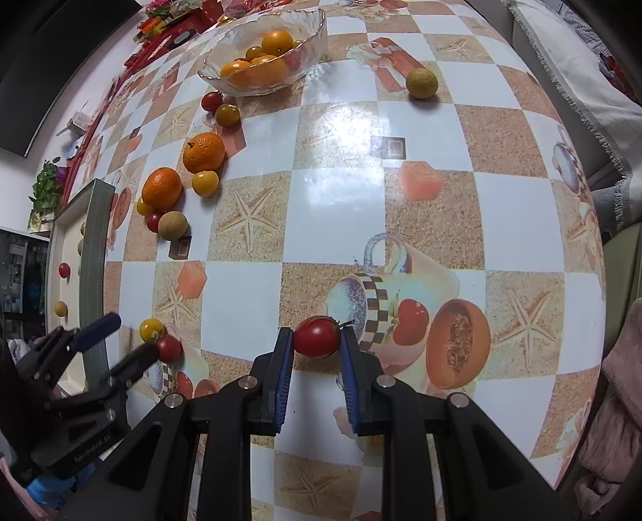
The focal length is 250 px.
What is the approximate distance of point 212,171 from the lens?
16.5 cm

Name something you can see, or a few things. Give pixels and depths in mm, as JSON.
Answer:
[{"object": "table", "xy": [341, 192], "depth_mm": 151}]

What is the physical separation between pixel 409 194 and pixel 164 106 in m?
0.331

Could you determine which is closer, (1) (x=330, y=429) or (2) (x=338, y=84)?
(1) (x=330, y=429)

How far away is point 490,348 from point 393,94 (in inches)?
7.67

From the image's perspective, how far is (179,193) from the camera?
18.0 centimetres

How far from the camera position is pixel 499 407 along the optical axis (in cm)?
10.4

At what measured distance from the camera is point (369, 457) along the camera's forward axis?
12.4cm

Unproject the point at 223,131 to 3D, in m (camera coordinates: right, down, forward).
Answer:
(-0.084, -0.130, 0.188)

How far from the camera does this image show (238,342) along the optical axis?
15.6 centimetres

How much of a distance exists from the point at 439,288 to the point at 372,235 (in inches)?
2.01

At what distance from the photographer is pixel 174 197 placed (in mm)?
177

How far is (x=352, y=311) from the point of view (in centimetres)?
14.0

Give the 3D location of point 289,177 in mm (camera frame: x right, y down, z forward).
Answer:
(-18, -67, 162)

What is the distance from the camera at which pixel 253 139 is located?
0.580 ft

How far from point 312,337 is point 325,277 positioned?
0.045 meters

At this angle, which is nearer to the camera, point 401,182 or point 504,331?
point 504,331

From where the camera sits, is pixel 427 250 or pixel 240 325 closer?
pixel 427 250
